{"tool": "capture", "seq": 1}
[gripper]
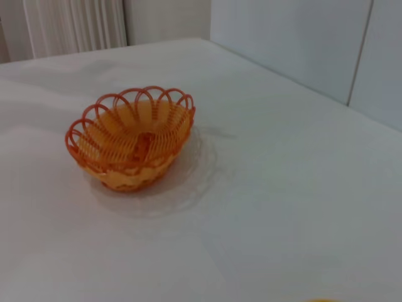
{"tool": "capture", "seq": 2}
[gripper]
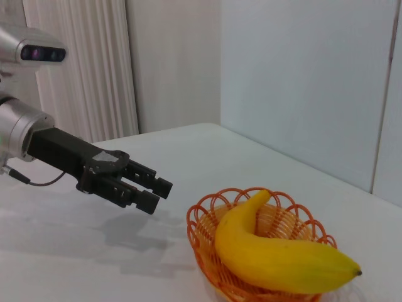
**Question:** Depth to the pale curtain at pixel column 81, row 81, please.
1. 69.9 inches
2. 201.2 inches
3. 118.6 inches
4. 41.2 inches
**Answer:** 1

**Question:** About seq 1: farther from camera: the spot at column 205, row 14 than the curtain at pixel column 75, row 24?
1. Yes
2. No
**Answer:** 2

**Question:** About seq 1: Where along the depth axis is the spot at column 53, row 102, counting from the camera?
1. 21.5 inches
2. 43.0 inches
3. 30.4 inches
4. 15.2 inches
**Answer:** 1

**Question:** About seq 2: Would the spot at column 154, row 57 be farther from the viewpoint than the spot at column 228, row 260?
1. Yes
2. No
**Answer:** 1

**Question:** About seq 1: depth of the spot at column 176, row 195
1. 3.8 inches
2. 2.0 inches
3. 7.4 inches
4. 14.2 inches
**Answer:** 4

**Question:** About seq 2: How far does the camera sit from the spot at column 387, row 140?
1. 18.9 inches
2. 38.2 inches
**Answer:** 1

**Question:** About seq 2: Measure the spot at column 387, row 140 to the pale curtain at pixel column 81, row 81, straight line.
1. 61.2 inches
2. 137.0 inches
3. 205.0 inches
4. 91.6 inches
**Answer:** 1

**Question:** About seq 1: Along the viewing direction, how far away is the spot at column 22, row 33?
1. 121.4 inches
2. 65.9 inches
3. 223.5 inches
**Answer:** 2

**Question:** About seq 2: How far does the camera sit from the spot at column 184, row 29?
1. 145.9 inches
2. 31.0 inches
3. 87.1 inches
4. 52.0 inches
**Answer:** 4

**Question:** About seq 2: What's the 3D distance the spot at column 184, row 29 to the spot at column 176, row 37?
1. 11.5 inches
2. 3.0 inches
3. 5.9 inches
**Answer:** 2

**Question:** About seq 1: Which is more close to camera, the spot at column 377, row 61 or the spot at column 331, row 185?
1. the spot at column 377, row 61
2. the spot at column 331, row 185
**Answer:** 2

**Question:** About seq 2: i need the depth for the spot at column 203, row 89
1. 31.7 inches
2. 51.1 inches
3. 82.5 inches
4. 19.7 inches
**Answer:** 2

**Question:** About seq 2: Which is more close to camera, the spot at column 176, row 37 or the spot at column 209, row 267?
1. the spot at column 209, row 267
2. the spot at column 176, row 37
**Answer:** 1

